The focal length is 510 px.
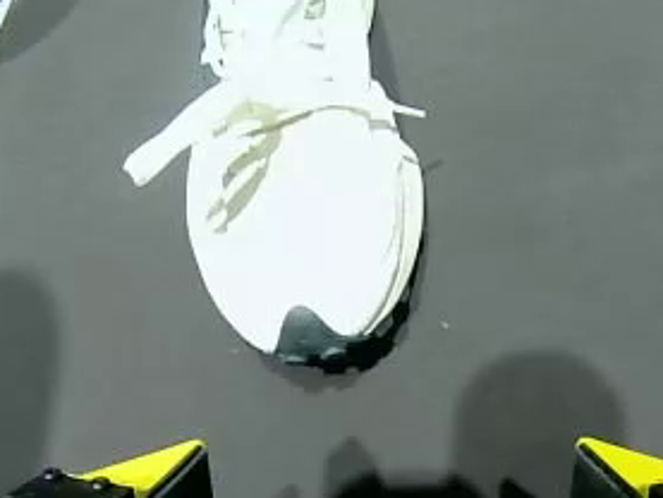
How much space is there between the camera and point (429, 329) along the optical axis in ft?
0.716

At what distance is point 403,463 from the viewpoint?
196mm

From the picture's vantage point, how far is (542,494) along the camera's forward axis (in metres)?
0.176

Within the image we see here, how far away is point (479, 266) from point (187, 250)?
15.1 cm

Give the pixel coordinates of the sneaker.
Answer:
[295,149]

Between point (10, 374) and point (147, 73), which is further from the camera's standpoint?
point (147, 73)

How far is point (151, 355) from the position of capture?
24.5 centimetres

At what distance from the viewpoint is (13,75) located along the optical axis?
0.413 m

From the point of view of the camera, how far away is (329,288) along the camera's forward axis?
0.185 m

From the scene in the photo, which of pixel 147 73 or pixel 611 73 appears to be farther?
pixel 147 73

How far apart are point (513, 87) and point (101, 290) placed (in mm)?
261

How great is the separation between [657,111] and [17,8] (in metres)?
0.675

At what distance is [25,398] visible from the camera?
0.830 ft

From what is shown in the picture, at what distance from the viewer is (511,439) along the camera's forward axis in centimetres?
18.9

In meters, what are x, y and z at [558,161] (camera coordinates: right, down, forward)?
(0.115, -0.046, 0.239)

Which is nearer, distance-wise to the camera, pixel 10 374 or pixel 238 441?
pixel 238 441

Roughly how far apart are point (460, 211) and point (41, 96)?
362 millimetres

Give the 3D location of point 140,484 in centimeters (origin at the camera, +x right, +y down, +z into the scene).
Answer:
(-3.8, 4.5, 8.6)
